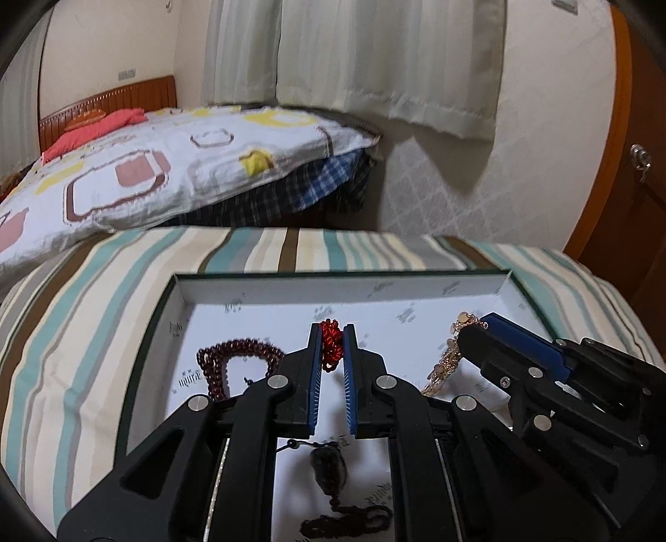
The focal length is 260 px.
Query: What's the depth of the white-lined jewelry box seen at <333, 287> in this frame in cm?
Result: 21.0 cm.
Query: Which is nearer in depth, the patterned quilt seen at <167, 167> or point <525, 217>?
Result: The patterned quilt seen at <167, 167>.
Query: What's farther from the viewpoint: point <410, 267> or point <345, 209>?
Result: Point <345, 209>.
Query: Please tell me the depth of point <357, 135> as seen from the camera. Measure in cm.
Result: 74.0 cm.
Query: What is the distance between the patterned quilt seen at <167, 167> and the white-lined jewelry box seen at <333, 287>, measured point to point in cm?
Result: 49.1 cm.
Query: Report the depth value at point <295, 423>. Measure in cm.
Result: 6.4 cm.
